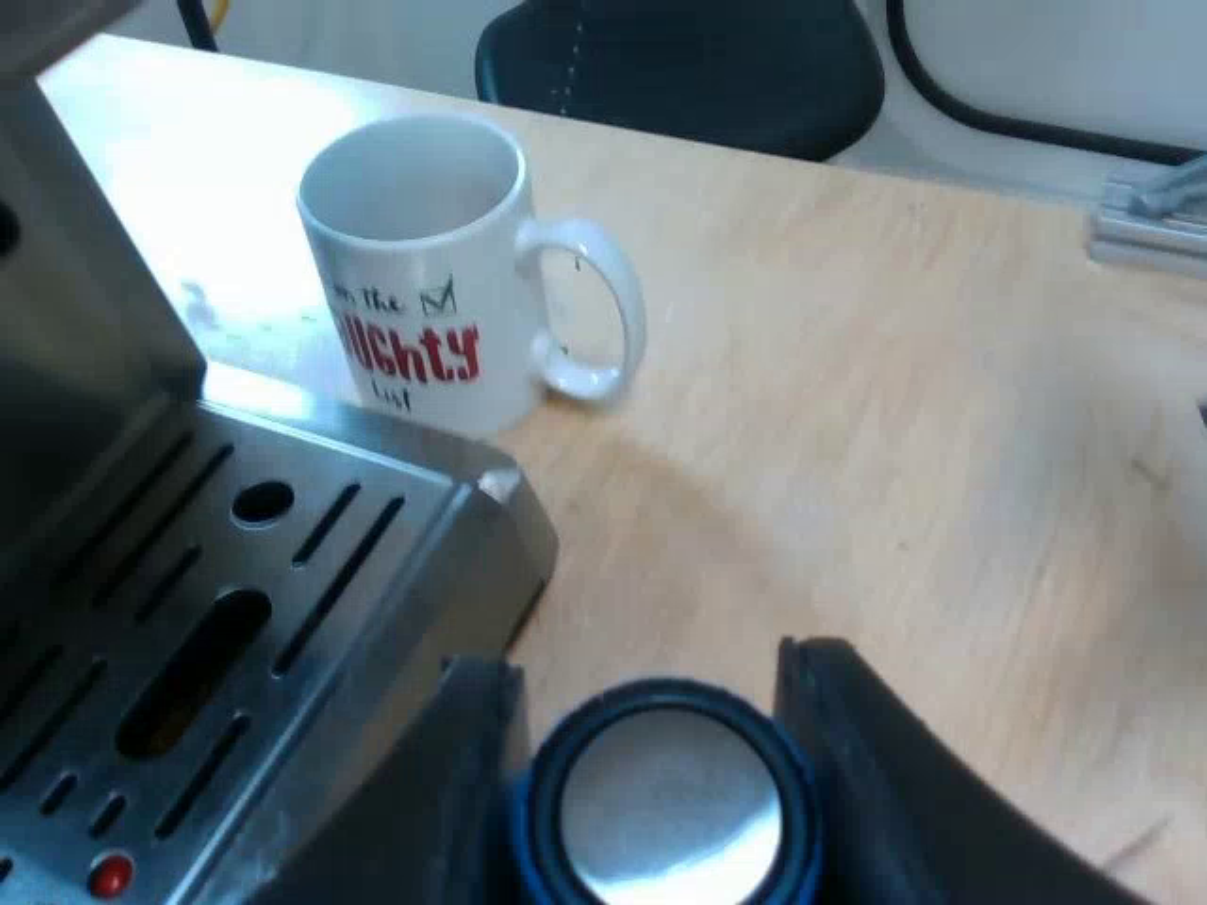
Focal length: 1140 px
How wide is the white mug, so I know how far to open the claw? (Unit: mm) Roughly is fine. Format: JSON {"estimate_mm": 100}
In terms of depth, which comes first from the camera: the white mug or the dark chair? Format: JSON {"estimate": "white mug"}
Find the depth of the blue tamper. (Unit: mm) Roughly is fine. Format: JSON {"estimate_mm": 94}
How far is the dark chair at (679, 66) from the white mug at (425, 264)? (Unit: mm) Roughly is fine. Format: JSON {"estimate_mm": 631}
